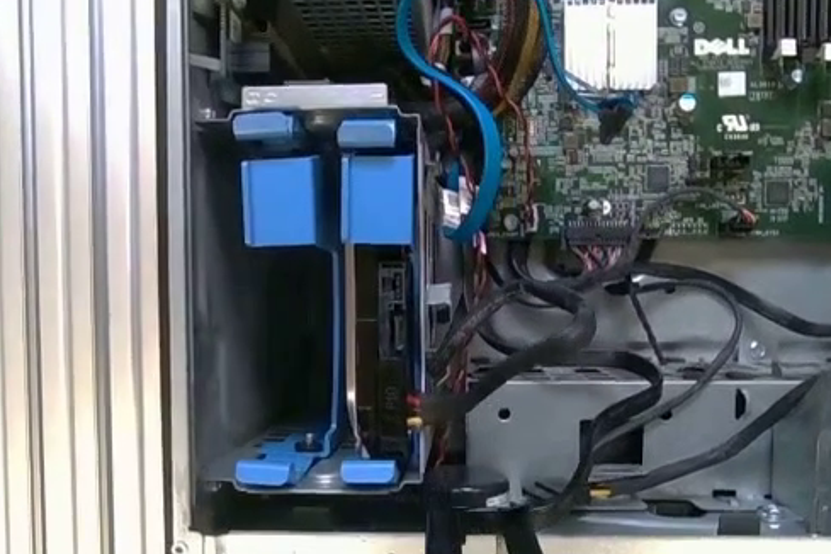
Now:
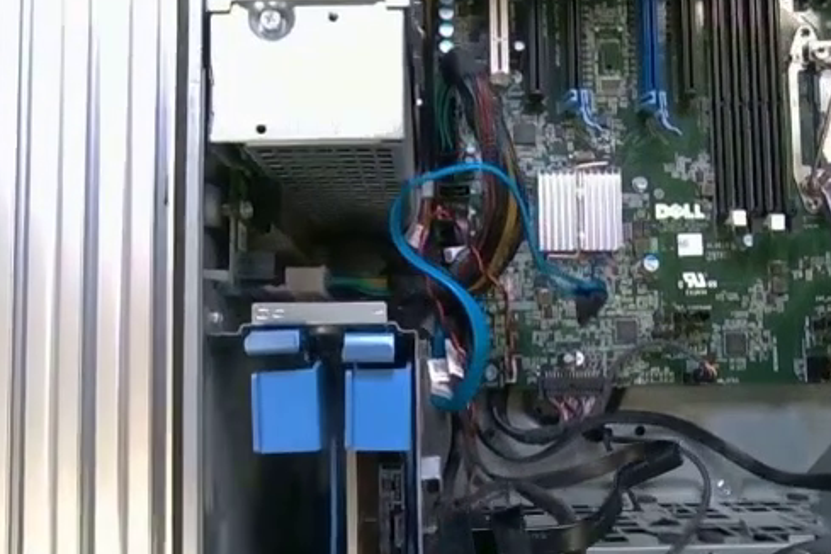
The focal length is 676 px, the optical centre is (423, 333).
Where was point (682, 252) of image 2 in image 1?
[722, 92]
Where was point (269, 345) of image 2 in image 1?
[259, 129]
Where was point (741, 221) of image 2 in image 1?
[791, 51]
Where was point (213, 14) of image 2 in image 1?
out of view
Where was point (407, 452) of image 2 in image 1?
[409, 249]
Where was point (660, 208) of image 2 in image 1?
[699, 43]
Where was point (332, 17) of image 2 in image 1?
out of view
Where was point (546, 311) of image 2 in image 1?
[571, 157]
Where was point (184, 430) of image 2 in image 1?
[170, 215]
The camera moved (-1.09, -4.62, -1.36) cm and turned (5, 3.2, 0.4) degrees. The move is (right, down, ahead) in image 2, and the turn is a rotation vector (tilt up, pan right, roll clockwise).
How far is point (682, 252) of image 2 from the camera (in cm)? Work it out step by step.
Match in image 1: (722, 92)
Lens distortion: small
Corrected for the turn = (722, 92) rotated by (-5, -3.2, -0.4) degrees = (669, 159)
Shift in y = 159 - 252 = -93 px
Pixels from centre = 159 - 333 = -174 px
Depth = (focal length × move down - pixels from centre × move ahead) / shift = (676 × (-4.62) - (-174) × (-1.36)) / (-93) = (-3123.12 - 236.64) / (-93) = -3359.76 / (-93) = 36.1 cm
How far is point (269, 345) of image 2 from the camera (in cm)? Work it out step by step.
Match in image 1: (259, 129)
Lens distortion: small
Corrected for the turn = (259, 129) rotated by (-5, -3.2, -0.4) degrees = (221, 191)
Shift in y = 191 - 345 = -154 px
Pixels from centre = 191 - 333 = -142 px
Depth = (focal length × move down - pixels from centre × move ahead) / shift = (676 × (-4.62) - (-142) × (-1.36)) / (-154) = (-3123.12 - 193.12) / (-154) = -3316.24 / (-154) = 21.5 cm
